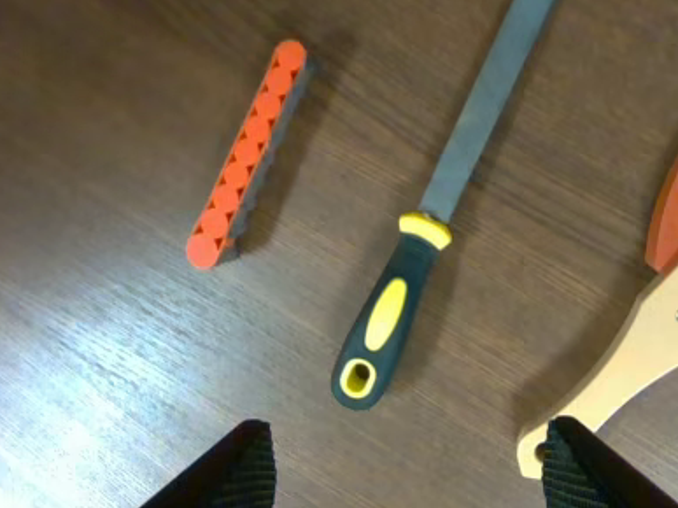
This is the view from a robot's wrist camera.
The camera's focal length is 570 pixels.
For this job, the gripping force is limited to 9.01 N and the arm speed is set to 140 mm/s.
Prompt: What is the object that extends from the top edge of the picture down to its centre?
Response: It is a hand file with a flat grey metal blade and a dark green and yellow handle.

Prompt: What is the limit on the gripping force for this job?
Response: 9.01 N

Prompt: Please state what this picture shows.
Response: The picture shows a file, an orange and grey strip-shaped object, and a partly visible pale wooden item lying on a brown wood-grain surface, with two dark gripper fingers at the bottom edge.

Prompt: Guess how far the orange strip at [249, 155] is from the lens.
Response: About 286 millimeters.

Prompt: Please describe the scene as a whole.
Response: Several objects are spread out on a dark brown wood-grain surface, including a file with a green and yellow handle, a narrow orange and grey object with a scalloped edge, and a pale wooden handle-like piece beside an orange part at the right edge. Two black gripper fingers are visible along the bottom, and light reflects off the surface at the lower left.

